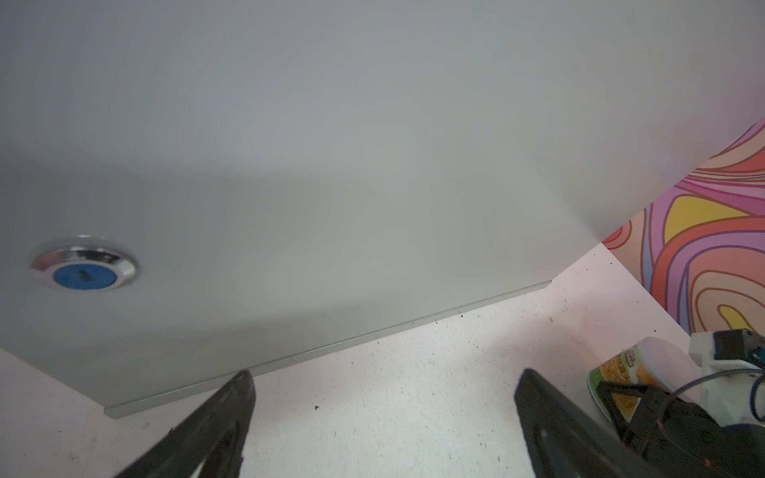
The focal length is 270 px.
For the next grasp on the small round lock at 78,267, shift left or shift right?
Left
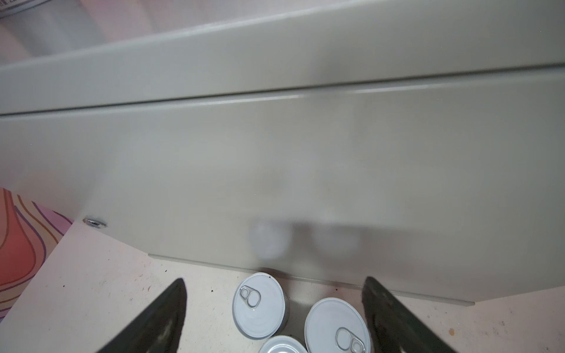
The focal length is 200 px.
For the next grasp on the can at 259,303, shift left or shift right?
Left
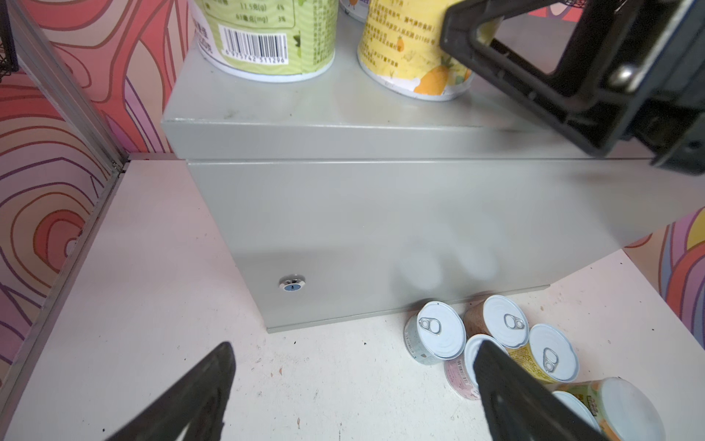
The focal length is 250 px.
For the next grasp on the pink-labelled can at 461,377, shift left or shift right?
Right
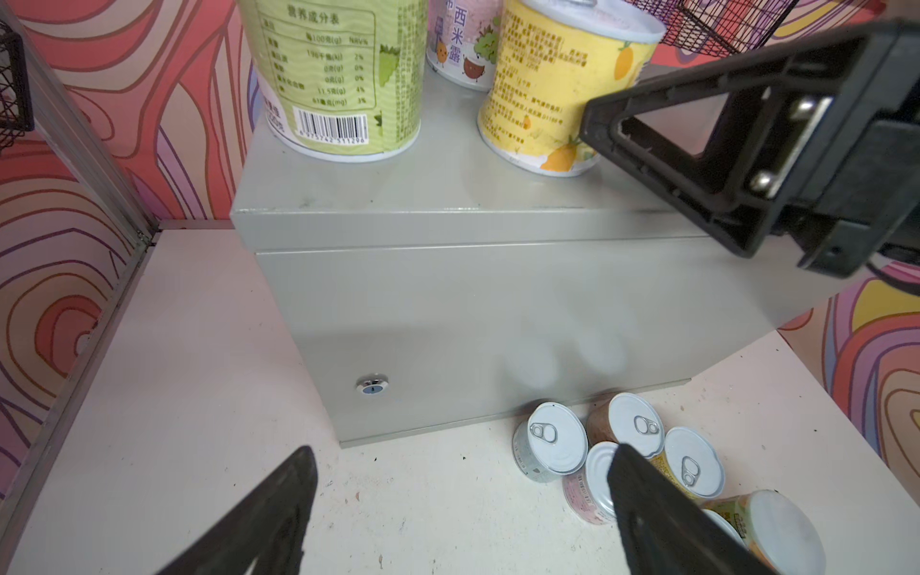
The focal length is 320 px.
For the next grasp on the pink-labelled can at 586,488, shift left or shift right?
Right
